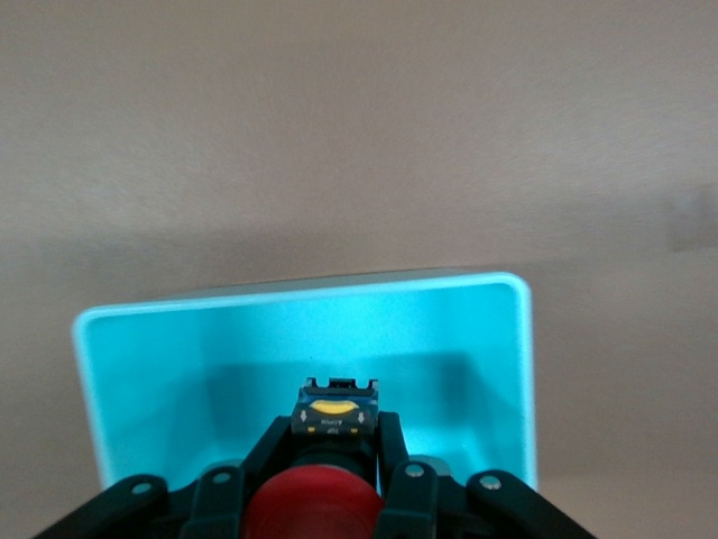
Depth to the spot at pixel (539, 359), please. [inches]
8.2 inches
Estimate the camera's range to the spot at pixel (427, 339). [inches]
8.2 inches
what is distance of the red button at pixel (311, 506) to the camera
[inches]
3.8 inches
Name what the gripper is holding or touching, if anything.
It appears to be holding a red, round-topped button with a black body.
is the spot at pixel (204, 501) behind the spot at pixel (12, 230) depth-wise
No
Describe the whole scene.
A black gripper reaches in from the bottom of the view, with a red, round-topped part and a small black block with a yellow mark between its fingers. Beyond it is a bright turquoise, rectangular open container with rounded corners. The surface around the container is plain and brownish-grey.
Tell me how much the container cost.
I can't tell what the container cost from the photo.
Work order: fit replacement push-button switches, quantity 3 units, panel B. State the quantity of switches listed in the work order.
The work order lists 3 units.
